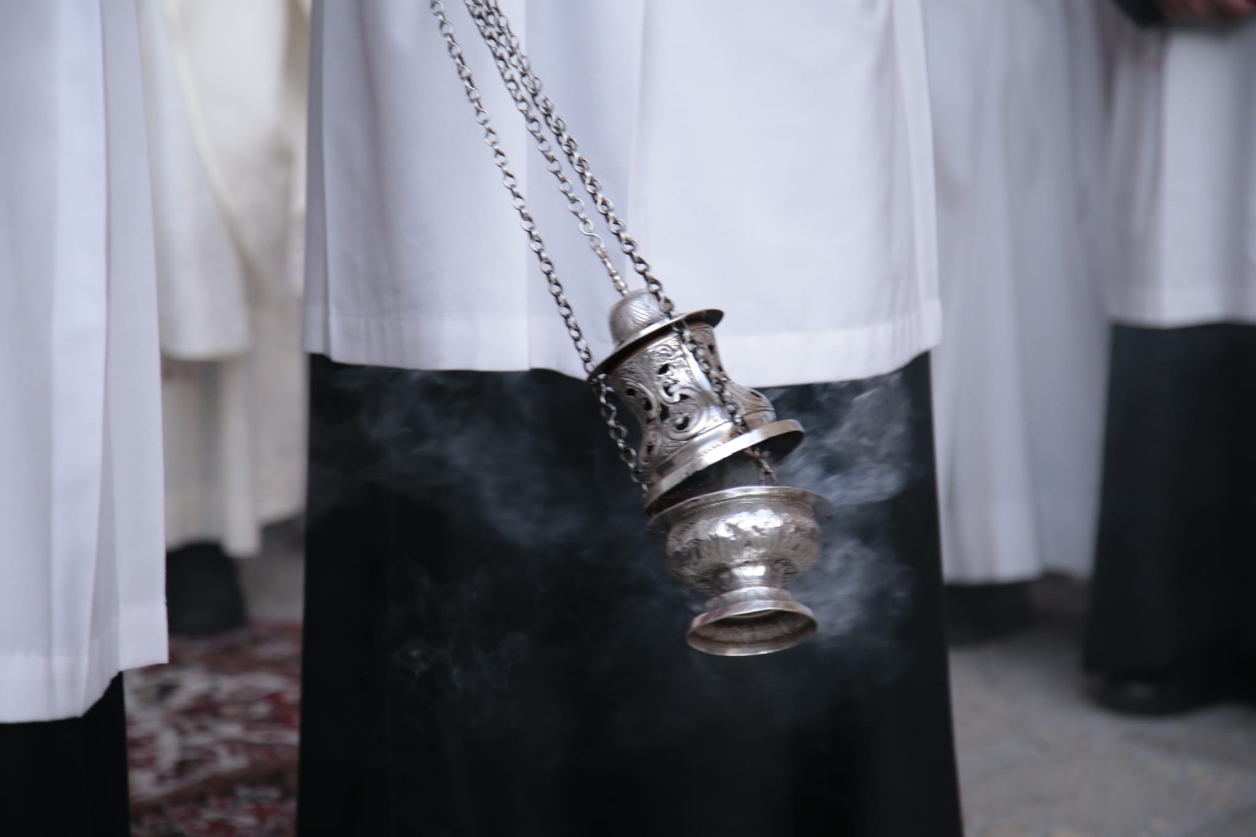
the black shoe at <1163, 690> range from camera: 258 centimetres
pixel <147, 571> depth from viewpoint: 172 centimetres
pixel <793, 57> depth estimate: 173 centimetres
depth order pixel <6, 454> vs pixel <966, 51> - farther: pixel <966, 51>
